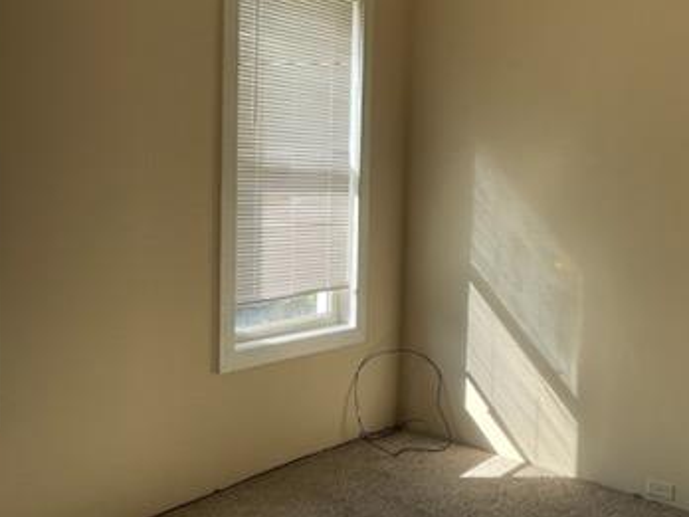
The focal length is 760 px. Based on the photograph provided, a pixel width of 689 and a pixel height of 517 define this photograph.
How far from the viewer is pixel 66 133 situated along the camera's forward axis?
263cm

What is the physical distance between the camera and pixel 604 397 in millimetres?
3469

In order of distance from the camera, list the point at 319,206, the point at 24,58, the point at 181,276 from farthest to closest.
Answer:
the point at 319,206, the point at 181,276, the point at 24,58

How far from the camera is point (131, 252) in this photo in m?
2.89

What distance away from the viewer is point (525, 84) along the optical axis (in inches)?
142

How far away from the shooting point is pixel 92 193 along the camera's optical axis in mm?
2732

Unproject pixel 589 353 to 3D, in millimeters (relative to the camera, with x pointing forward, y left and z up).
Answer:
(3497, -1119, -431)

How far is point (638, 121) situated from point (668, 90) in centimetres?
18

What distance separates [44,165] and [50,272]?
0.37 meters

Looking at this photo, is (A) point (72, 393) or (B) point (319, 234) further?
(B) point (319, 234)

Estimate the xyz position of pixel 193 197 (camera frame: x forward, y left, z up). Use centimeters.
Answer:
(308, 62, 25)

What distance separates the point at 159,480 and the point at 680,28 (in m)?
2.84

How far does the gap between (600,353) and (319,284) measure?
4.44ft

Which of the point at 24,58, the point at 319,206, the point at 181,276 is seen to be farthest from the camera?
the point at 319,206

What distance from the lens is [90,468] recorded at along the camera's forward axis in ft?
9.35

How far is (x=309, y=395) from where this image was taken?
3.76 metres

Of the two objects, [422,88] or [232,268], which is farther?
[422,88]

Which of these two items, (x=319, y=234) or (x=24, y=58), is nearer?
(x=24, y=58)

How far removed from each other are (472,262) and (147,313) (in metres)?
1.72

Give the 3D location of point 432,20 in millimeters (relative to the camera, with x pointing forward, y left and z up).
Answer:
(3967, -468, 1266)

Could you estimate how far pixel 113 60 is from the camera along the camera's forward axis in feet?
8.99

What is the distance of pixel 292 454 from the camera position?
12.2ft

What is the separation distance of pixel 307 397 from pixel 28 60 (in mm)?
2024
